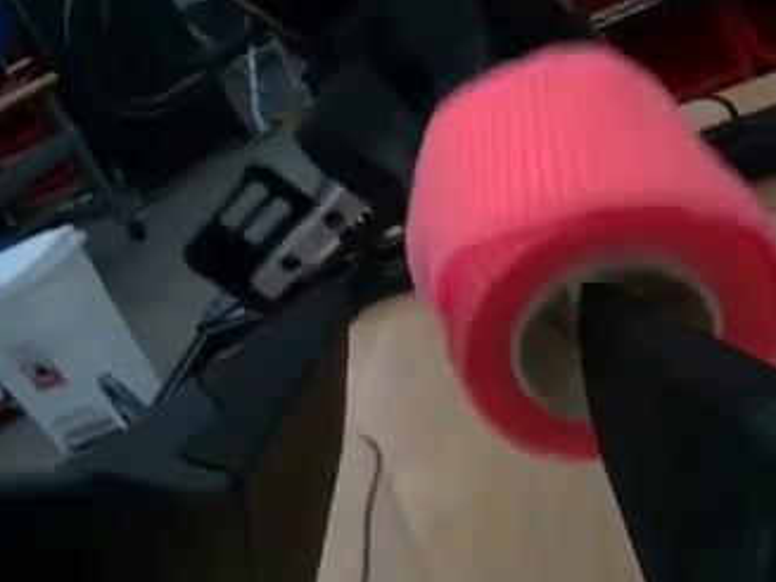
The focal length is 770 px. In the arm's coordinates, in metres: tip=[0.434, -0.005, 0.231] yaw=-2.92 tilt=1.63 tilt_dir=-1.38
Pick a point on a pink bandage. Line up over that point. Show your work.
Pink bandage: at (601, 236)
Where the gripper would land: (471, 318)
Error right in the image: about 0.020 m
Error up in the image: about -0.008 m (as if seen from straight overhead; perspective puts the point's pixel above the landing spot)
Image right, in the arm's axes = (cos(yaw), sin(yaw)) = (cos(-2.92), sin(-2.92)) = (-0.976, -0.220)
Image up, in the arm's axes = (-sin(yaw), cos(yaw)) = (0.220, -0.976)
Move = error right * image right + error up * image up = 0.020 * (-0.976, -0.220) + (-0.008) * (0.220, -0.976) = (-0.021, 0.003) m
New position = tip + move = (0.434, -0.005) + (-0.021, 0.003) = (0.413, -0.002) m
Distance to move = sqrt((-0.021)^2 + 0.003^2) = 0.021 m
Lined up before moving (within 0.02 m)? 0.021 >= 0.02, so no
